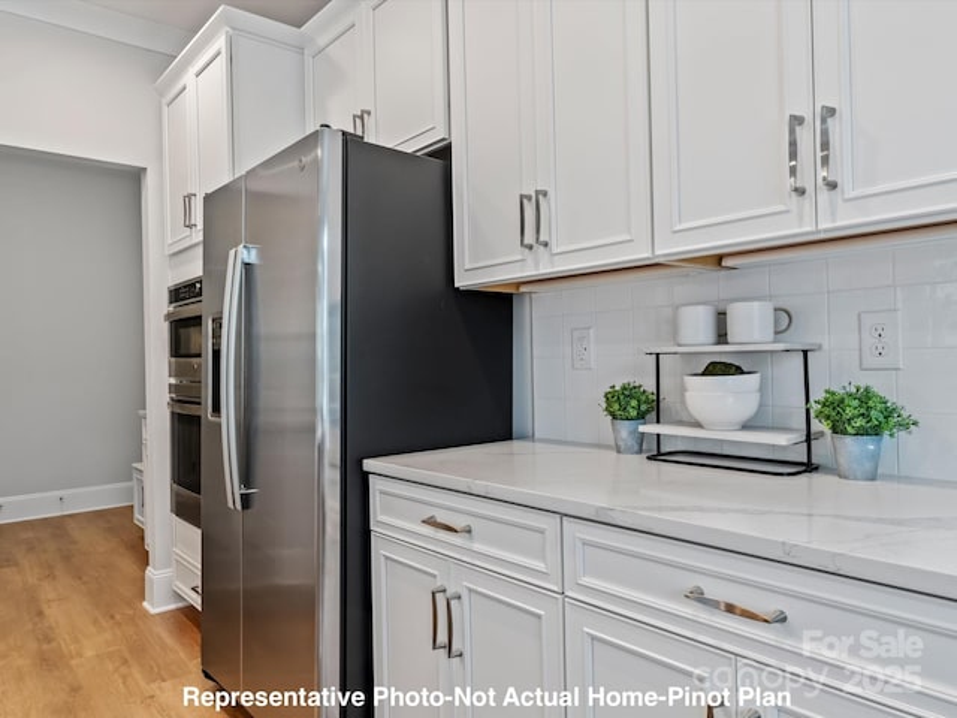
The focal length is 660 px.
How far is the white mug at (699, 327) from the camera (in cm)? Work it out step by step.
Edges: (675, 325), (717, 325)
True size ≈ 10.6 cm
Apparent size = 717 - 675 = 42 px
Distance from the camera = focal length * true size / apparent size = 660 * 10.6 / 42 = 166.6 cm
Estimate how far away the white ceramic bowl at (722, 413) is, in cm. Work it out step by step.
Edges: (685, 403), (759, 404)
True size ≈ 17.6 cm
Apparent size = sqrt((759 - 685)^2 + (404 - 403)^2) = 74 px
Distance from the camera = focal length * true size / apparent size = 660 * 17.6 / 74 = 157.0 cm
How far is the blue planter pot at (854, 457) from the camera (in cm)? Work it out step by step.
Edges: (830, 440), (884, 440)
True size ≈ 10.8 cm
Apparent size = 884 - 830 = 54 px
Distance from the camera = focal length * true size / apparent size = 660 * 10.8 / 54 = 132.0 cm
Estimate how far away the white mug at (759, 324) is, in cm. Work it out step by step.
Edges: (725, 321), (792, 321)
True size ≈ 15.7 cm
Apparent size = 792 - 725 = 67 px
Distance from the camera = focal length * true size / apparent size = 660 * 15.7 / 67 = 154.7 cm
